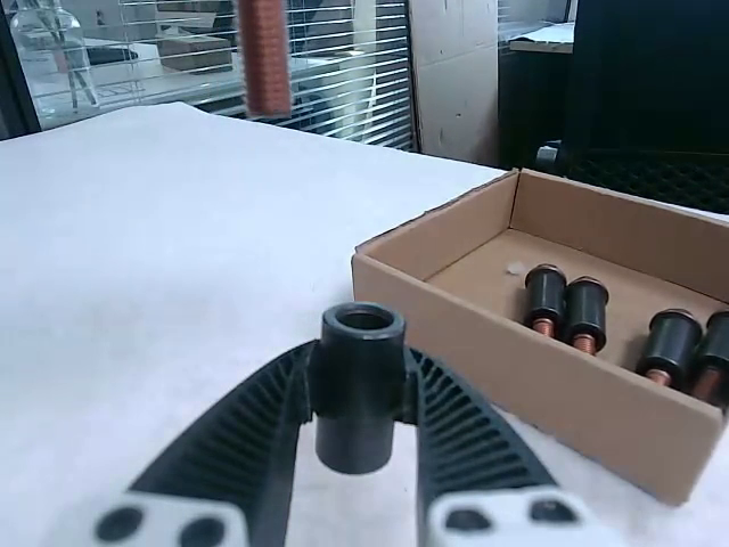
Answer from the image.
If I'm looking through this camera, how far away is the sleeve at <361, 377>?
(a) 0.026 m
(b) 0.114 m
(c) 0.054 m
(b)
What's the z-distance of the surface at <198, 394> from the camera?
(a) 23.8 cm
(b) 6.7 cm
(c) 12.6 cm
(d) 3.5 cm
(a)
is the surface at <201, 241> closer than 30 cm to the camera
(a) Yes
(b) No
(b)
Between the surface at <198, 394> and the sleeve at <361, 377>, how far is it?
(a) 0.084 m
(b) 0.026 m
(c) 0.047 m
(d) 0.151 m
(d)
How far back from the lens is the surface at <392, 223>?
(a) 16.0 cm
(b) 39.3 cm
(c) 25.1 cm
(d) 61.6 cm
(b)
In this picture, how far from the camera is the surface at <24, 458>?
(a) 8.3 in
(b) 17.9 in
(a)
